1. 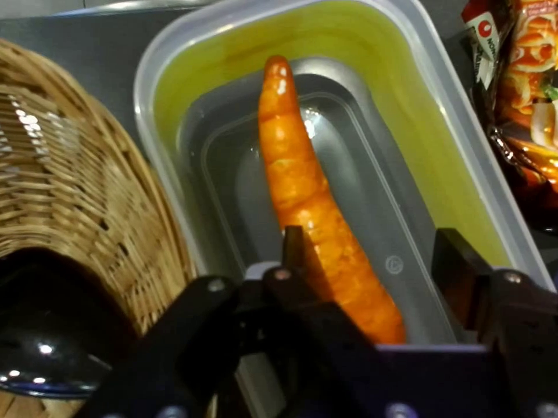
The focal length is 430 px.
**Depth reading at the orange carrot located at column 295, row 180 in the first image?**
~17.0cm

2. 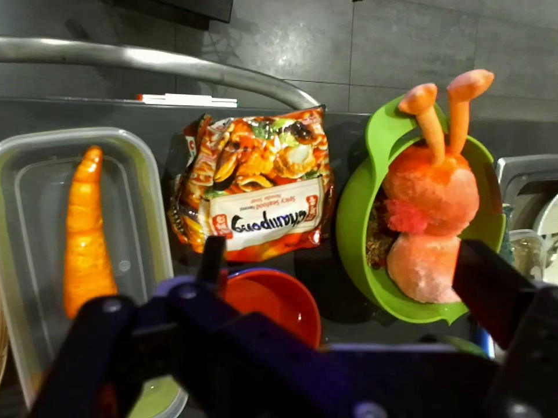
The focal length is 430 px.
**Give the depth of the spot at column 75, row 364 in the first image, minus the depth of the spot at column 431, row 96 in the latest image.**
-18.8cm

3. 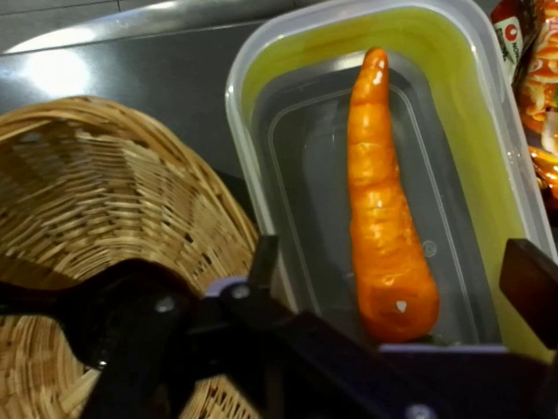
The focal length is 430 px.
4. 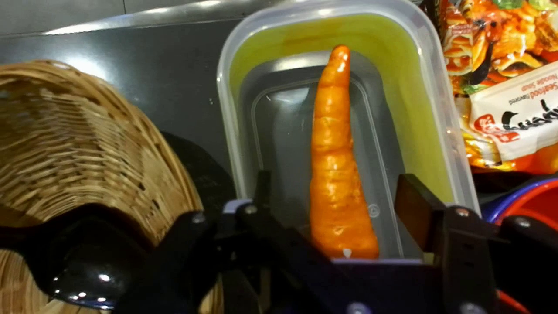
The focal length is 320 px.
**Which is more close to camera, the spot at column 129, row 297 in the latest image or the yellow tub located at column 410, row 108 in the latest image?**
The spot at column 129, row 297 in the latest image

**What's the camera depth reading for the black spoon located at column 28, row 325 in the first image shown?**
~17.2cm

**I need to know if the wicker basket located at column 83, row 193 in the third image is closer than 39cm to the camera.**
Yes

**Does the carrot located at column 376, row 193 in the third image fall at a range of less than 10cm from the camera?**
No

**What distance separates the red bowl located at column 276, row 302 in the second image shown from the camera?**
~42.3cm

